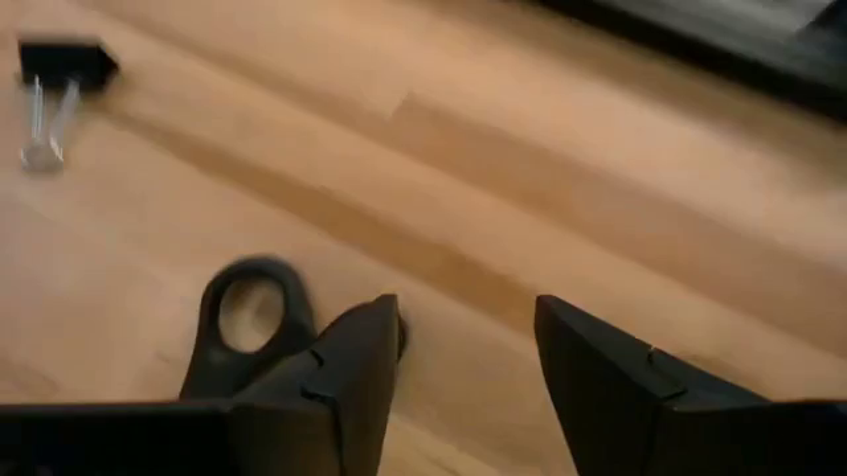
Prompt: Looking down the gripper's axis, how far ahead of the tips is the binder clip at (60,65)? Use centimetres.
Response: 9.7 cm.

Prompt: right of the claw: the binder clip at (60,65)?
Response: No.

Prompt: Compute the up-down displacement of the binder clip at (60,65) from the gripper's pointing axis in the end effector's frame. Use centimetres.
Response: 6.1 cm up.

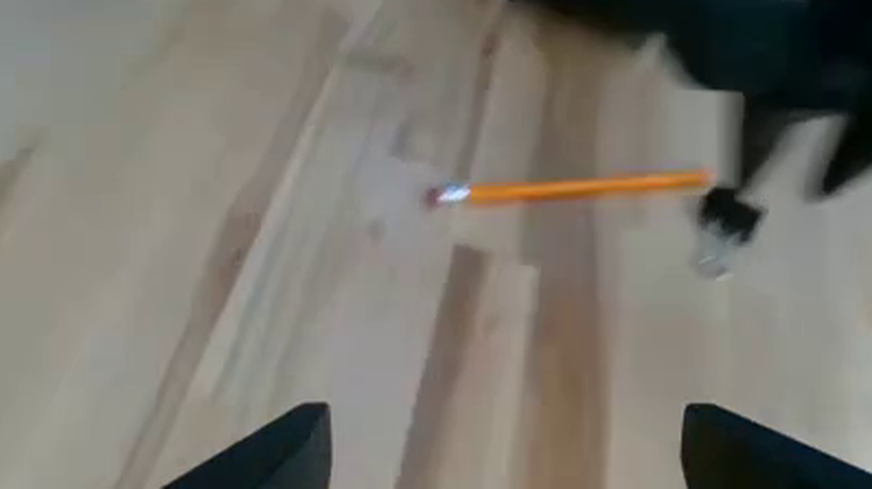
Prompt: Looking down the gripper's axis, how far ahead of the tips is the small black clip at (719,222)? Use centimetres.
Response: 30.3 cm.

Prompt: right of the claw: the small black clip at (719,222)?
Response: Yes.

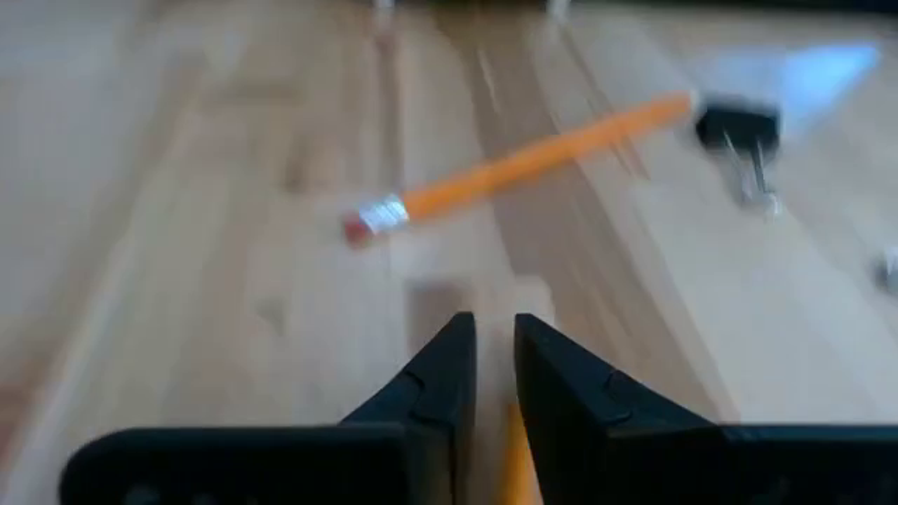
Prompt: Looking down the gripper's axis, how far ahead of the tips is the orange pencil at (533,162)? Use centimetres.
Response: 9.0 cm.

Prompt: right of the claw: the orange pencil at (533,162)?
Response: Yes.

